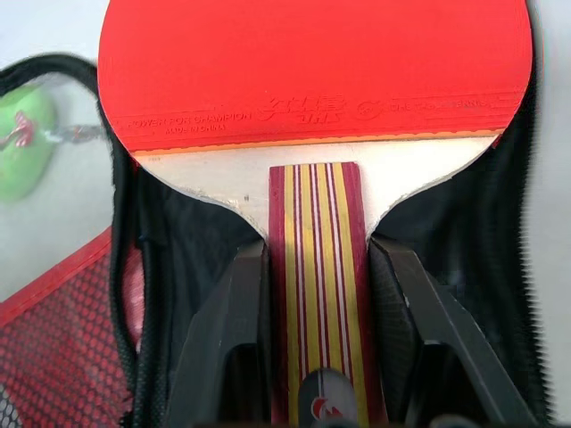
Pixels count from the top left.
Can you tell me which is farther away, pixel (129, 300) or the table tennis paddle seen at (317, 80)? Answer in a sentence.
Answer: Pixel (129, 300) is deeper.
Can you tell me which is farther away, pixel (274, 53) or pixel (319, 201)? Answer in a sentence.
Answer: Pixel (274, 53) is deeper.
depth from camera for pixel (259, 169)
Tell me briefly.
Answer: About 10.2 cm.
please estimate depth for pixel (478, 91)
Answer in a sentence.
Answer: It's about 10.5 cm away.
the depth at pixel (143, 160)? Tell me briefly.
Answer: Depth: 10.9 cm.
camera to pixel (392, 163) distance pls
Tell me briefly.
Answer: Roughly 9.9 cm.
